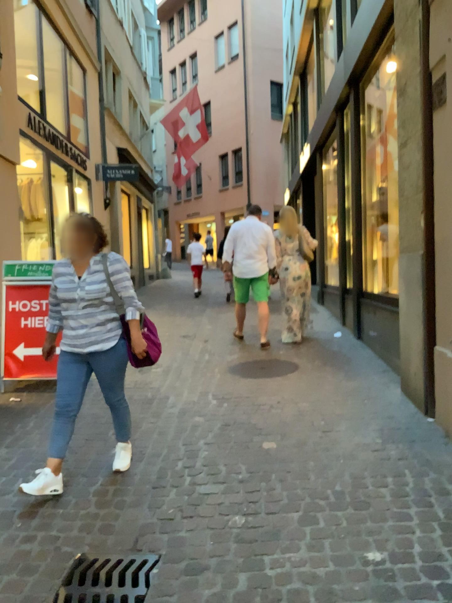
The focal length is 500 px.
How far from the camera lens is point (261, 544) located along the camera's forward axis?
7.27 feet

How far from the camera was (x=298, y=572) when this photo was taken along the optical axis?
2010 millimetres

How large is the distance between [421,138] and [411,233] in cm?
63

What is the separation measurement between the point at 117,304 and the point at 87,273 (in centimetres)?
24

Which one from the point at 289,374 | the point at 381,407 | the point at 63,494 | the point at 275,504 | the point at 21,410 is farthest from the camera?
the point at 289,374

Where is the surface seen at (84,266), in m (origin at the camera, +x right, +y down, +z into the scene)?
(-0.80, -0.16, 2.87)

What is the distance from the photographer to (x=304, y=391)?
4.38 meters

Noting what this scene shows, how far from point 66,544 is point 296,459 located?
4.53ft

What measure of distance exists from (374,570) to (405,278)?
7.07 feet

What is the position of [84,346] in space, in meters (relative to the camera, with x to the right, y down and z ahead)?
(-0.79, 0.29, 2.85)

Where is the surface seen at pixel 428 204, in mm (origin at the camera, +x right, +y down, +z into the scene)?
(1361, -601, 3369)

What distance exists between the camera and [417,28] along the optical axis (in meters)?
3.22

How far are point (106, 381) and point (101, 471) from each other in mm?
545

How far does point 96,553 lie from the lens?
89.3 inches

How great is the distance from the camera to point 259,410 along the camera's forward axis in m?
3.96

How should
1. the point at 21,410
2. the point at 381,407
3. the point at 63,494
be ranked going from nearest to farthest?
the point at 63,494 → the point at 381,407 → the point at 21,410

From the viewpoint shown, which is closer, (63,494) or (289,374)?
(63,494)

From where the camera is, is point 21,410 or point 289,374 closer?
point 21,410

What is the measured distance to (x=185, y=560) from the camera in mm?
2158

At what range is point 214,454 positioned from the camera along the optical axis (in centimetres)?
318

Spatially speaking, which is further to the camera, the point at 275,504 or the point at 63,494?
the point at 63,494

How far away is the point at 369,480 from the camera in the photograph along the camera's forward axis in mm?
2729

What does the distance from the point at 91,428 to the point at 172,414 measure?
620mm
